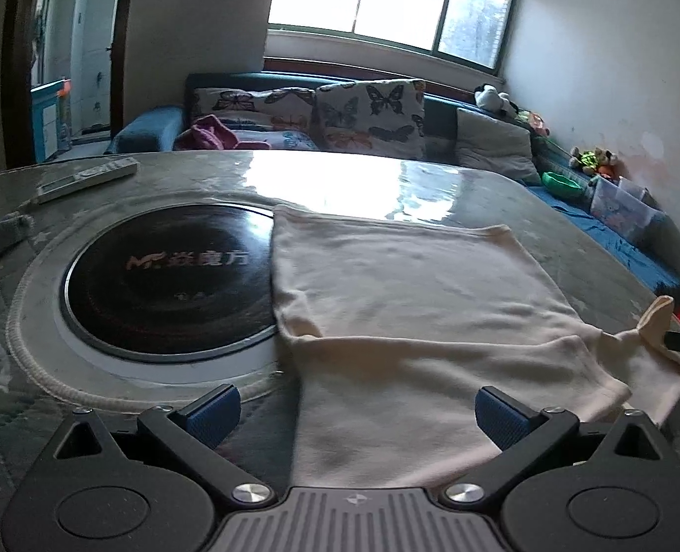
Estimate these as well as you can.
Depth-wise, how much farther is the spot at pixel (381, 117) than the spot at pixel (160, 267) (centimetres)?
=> Around 154.2 cm.
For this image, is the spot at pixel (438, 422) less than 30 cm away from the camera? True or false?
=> True.
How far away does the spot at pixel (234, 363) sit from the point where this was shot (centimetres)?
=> Around 21.6 cm.
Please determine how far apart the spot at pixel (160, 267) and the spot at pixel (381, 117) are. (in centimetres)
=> Around 179.3 cm.
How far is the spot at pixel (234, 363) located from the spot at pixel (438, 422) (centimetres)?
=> Around 12.6 cm.
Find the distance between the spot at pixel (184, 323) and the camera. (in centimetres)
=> Around 23.8 cm.
